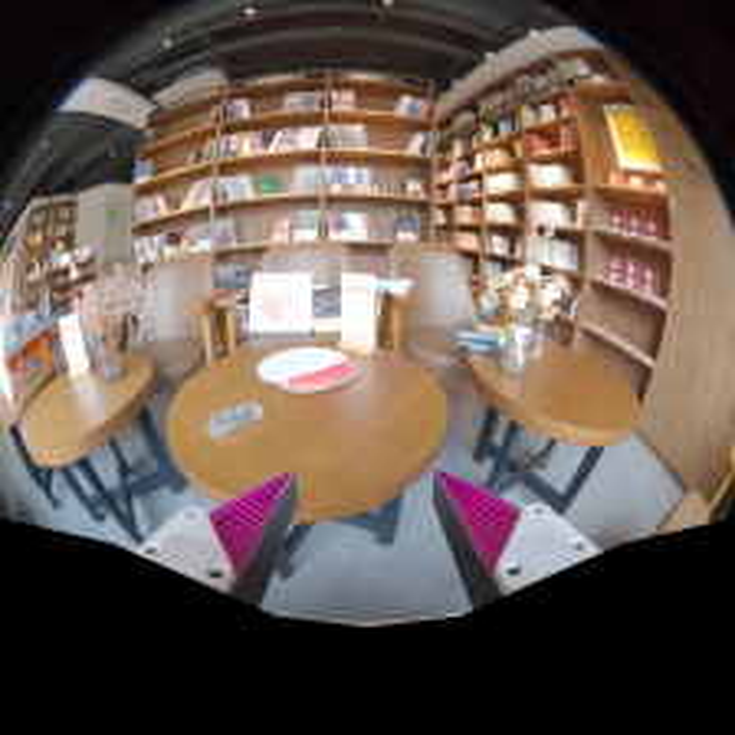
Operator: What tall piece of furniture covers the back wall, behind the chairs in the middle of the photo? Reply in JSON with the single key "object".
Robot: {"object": "bookshelf"}
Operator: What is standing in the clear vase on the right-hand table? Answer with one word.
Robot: flowers
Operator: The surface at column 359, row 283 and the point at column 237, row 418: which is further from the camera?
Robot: The surface at column 359, row 283
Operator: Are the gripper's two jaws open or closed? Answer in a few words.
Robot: The gripper is open
